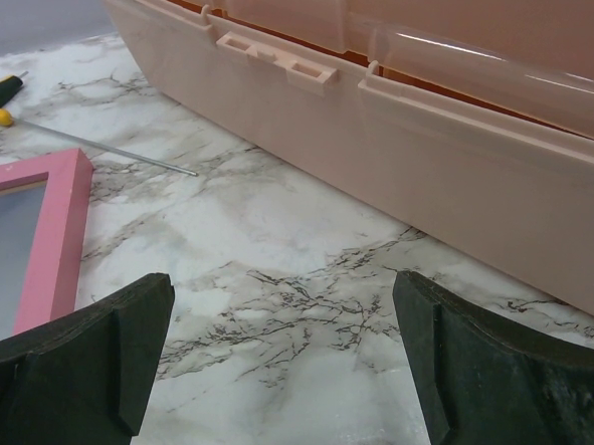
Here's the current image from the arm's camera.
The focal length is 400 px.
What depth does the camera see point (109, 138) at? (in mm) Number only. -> 331
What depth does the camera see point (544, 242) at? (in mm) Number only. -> 173
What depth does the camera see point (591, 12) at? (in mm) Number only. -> 111
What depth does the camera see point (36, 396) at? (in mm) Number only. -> 72
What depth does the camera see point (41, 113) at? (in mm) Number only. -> 365
